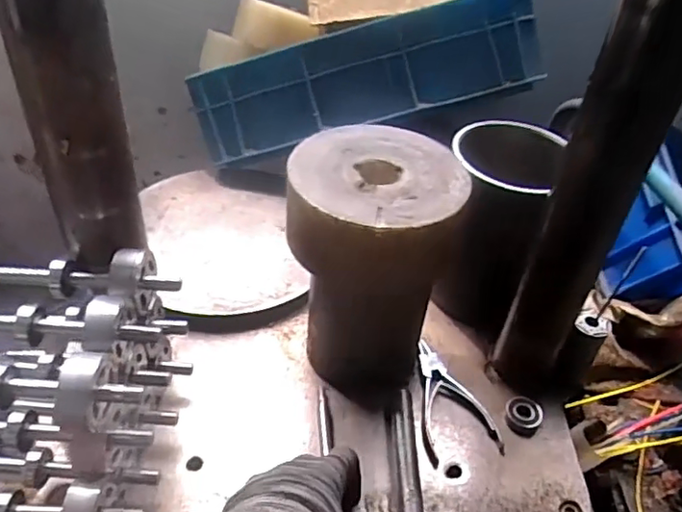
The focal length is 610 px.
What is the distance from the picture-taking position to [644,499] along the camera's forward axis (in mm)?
617

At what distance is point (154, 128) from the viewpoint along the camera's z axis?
1089 millimetres

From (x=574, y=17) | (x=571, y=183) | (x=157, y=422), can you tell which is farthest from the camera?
(x=574, y=17)

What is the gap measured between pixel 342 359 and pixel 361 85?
0.35 meters

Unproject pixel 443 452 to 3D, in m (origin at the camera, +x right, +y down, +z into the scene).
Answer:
(0.094, 0.179, 0.548)

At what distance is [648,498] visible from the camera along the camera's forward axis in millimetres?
618

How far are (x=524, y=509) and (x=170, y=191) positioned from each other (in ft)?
1.80

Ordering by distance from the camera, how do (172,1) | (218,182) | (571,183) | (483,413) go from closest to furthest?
(571,183), (483,413), (218,182), (172,1)

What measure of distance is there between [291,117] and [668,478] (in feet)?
1.95

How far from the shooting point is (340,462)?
45.8 centimetres

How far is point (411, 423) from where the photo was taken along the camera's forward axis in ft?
1.81

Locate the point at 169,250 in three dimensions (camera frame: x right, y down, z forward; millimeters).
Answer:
(-191, -6, 689)

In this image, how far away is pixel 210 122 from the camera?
781mm

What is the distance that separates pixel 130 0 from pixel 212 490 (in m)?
0.78

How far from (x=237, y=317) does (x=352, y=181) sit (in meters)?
0.24

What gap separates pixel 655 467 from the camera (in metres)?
0.64

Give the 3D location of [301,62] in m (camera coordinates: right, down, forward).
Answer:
(-0.047, -0.235, 0.738)

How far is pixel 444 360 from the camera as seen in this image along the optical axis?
635 millimetres

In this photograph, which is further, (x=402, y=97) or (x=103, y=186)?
(x=402, y=97)

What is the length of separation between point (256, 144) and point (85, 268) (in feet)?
1.04

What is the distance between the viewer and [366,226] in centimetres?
43.5

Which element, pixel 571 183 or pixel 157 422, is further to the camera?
pixel 157 422

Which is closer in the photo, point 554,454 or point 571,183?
point 571,183
